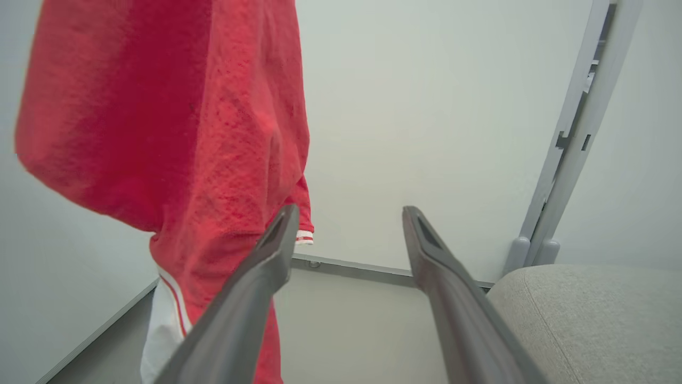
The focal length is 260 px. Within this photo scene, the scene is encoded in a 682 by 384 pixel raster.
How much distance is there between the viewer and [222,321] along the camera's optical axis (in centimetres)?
6.3

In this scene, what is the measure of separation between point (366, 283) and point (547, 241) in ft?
1.62

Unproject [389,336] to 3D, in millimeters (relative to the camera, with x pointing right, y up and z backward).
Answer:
(123, -361, -654)

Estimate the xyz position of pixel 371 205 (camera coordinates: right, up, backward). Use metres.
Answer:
(0.082, -0.036, -0.700)

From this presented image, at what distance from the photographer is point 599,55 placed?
18.62 inches

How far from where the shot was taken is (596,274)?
0.35 m

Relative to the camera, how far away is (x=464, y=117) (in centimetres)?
56.7

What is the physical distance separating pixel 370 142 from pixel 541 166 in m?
0.38

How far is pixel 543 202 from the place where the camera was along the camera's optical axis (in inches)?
23.69

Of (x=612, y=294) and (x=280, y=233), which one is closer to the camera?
(x=280, y=233)

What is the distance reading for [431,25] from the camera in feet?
1.67

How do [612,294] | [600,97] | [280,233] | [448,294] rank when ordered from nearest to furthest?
1. [448,294]
2. [280,233]
3. [612,294]
4. [600,97]

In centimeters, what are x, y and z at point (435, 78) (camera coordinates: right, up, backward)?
(20.1, 24.1, -54.7)

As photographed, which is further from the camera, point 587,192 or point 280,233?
point 587,192

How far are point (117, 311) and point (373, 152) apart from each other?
717mm

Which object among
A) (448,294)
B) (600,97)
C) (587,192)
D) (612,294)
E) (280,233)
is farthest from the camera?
(587,192)

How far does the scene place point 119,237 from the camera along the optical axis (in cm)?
58.6

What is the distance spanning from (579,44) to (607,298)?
18.18 inches

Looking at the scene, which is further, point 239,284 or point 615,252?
point 615,252

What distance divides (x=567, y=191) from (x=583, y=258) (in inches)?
7.69

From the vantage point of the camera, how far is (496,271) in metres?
0.69

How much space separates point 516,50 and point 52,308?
102.2cm

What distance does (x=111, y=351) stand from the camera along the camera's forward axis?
23.41 inches
